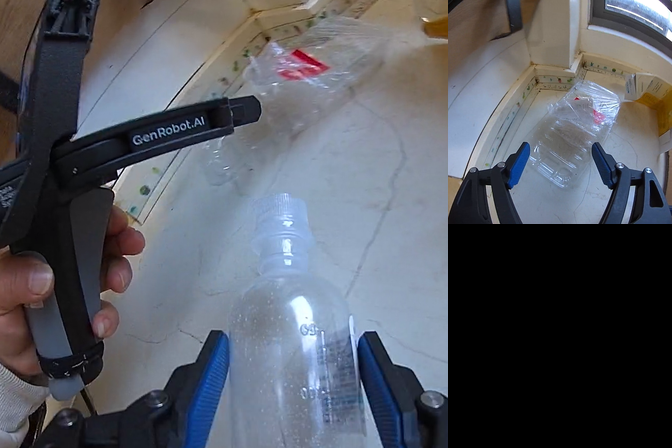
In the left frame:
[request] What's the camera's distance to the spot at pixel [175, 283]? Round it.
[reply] about 0.25m
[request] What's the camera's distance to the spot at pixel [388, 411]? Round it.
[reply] about 0.06m
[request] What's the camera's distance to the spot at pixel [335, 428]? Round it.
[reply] about 0.08m
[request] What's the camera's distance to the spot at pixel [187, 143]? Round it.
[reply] about 0.14m
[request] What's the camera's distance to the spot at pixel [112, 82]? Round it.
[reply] about 0.29m
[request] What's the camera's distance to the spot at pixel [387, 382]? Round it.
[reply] about 0.07m
